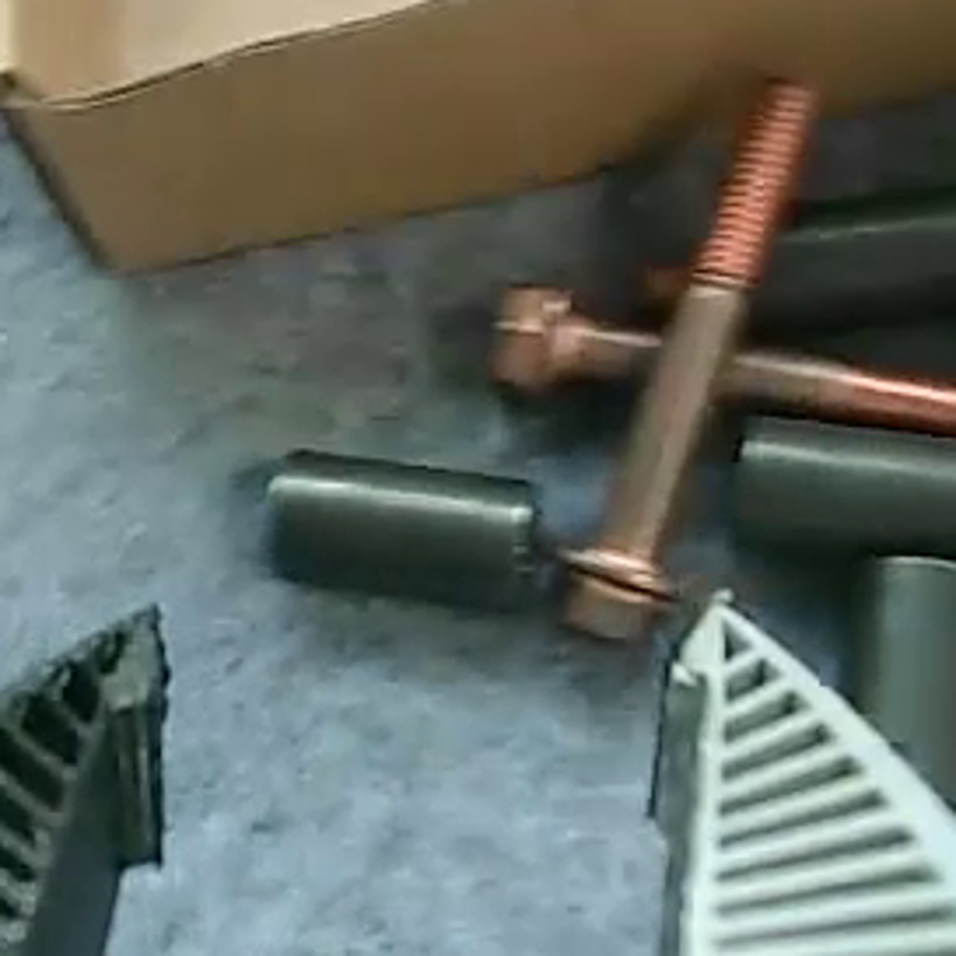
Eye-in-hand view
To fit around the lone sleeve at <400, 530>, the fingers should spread 1.8 cm.
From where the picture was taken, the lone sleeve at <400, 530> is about 20.2 cm away.
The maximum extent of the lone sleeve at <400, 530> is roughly 3.7 cm.
